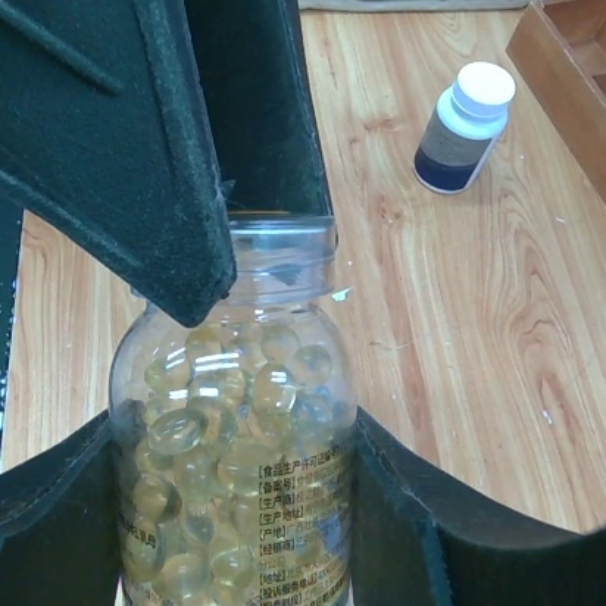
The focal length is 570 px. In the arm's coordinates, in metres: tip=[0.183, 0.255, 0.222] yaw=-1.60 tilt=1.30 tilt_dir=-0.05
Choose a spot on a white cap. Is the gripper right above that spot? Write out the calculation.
White cap: at (484, 87)
Spot straight below the gripper: (238, 417)
Offset right in the picture ≈ 0.161 m
Offset up in the picture ≈ 0.265 m
Picture right, in the arm's axes = (cos(yaw), sin(yaw)) = (cos(-1.60), sin(-1.60)) = (-0.029, -1.000)
Picture up, in the arm's axes = (-sin(yaw), cos(yaw)) = (1.000, -0.029)
Move = offset right × picture right + offset up × picture up = 0.161 × (-0.029, -1.000) + 0.265 × (1.000, -0.029) = (0.260, -0.169) m
New position = tip + move = (0.183, 0.255) + (0.260, -0.169) = (0.443, 0.086) m
Distance to move = √(0.260² + (-0.169)²) = 0.310 m
Lined up (within 0.02 m)? 0.310 ≥ 0.02, so no
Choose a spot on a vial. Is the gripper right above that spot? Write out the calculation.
Vial: at (468, 121)
Spot straight below the gripper: (238, 417)
Offset right in the picture ≈ 0.157 m
Offset up in the picture ≈ 0.254 m
Picture right, in the arm's axes = (cos(yaw), sin(yaw)) = (cos(-1.60), sin(-1.60)) = (-0.029, -1.000)
Picture up, in the arm's axes = (-sin(yaw), cos(yaw)) = (1.000, -0.029)
Move = offset right × picture right + offset up × picture up = 0.157 × (-0.029, -1.000) + 0.254 × (1.000, -0.029) = (0.249, -0.164) m
New position = tip + move = (0.183, 0.255) + (0.249, -0.164) = (0.432, 0.091) m
Distance to move = √(0.249² + (-0.164)²) = 0.298 m
Lined up (within 0.02 m)? 0.298 ≥ 0.02, so no
